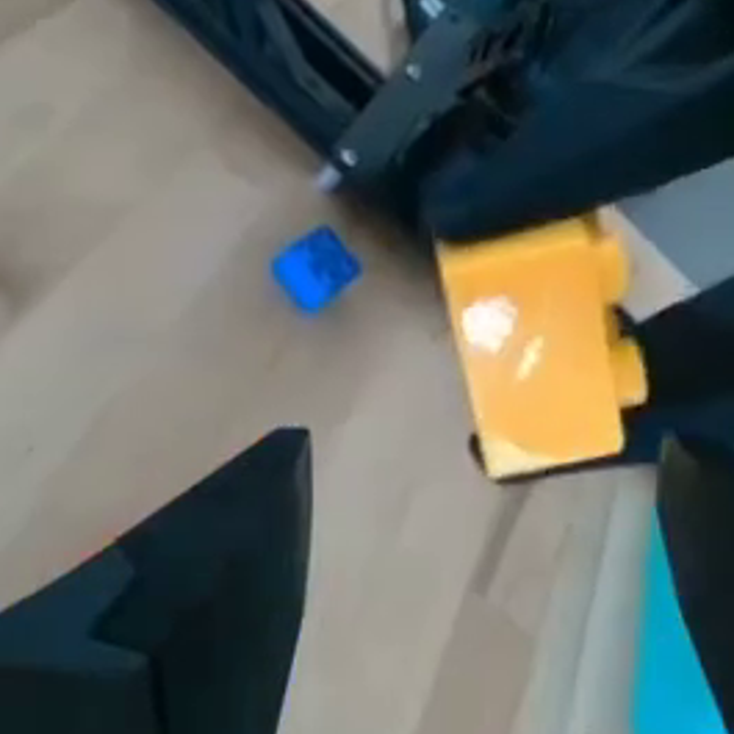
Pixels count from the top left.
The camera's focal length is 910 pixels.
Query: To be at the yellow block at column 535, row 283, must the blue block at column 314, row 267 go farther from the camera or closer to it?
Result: closer
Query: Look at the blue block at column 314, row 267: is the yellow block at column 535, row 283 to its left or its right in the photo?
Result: right
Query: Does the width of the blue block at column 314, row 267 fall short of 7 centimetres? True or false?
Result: True
